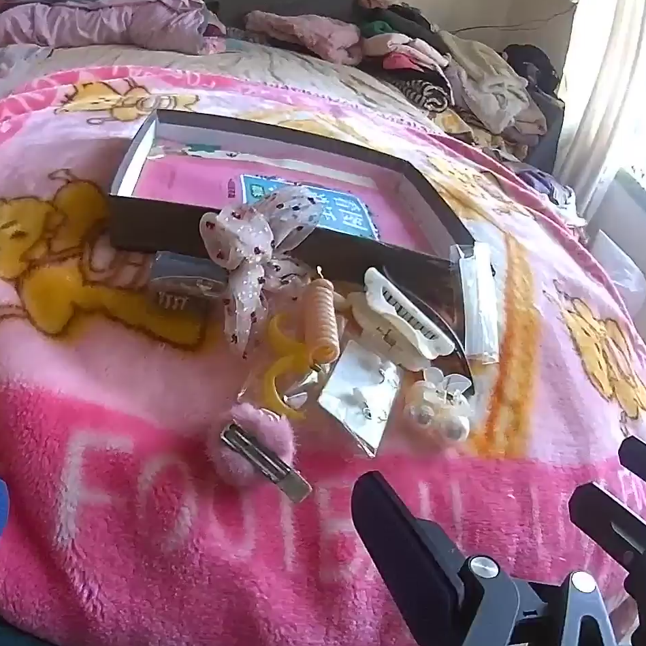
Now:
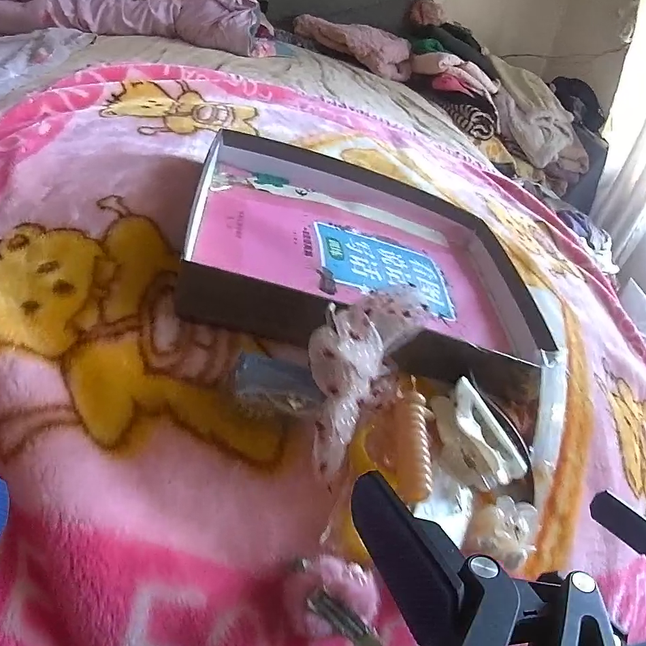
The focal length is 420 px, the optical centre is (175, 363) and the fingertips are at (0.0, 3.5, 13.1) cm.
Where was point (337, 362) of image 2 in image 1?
[220, 232]
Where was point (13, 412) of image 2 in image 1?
out of view
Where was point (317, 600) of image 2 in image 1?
[230, 433]
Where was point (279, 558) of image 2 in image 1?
[203, 418]
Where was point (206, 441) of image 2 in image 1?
[135, 330]
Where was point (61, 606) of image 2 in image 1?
[9, 461]
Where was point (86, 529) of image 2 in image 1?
[28, 388]
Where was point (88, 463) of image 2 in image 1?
[33, 343]
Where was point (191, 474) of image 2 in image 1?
[122, 353]
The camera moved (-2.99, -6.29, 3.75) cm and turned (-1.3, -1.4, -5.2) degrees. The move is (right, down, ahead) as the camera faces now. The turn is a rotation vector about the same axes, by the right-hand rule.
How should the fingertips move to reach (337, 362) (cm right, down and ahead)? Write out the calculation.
Match in image 1: (220, 232)
Lens distortion: small
Without the rotation = (220, 232) rotated by (1.3, 1.4, 5.2) degrees = (243, 226)
Disparity in y = 226 - 362 = -136 px
Pixels from centre = 226 - 363 = -137 px
Depth = (focal length * move down - pixels from centre * move ahead) / disparity = (420 * (-6.29) - (-137) * 3.75) / (-136) = (-2641.8 - (-513.75)) / (-136) = -2128.05 / (-136) = 15.6 cm
Right of the camera ≈ 6.3 cm
Down from the camera ≈ 0.0 cm
From the fingertips = (right, down, depth) - fingertips = (6.3, 0.0, 15.6) - (0.0, 3.5, 13.1) = (6.3, -3.5, 2.5) cm
Between the fingers? no
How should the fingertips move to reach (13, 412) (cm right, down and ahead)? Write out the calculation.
Match in image 1: out of view, so can't triangulate
Depth by eye ≈ 17.3 cm
Right of the camera ≈ -7.1 cm
Down from the camera ≈ 2.1 cm
From the fingertips = (right, down, depth) - fingertips = (-7.1, 2.1, 17.3) - (0.0, 3.5, 13.1) = (-7.1, -1.4, 4.2) cm
Between the fingers? no
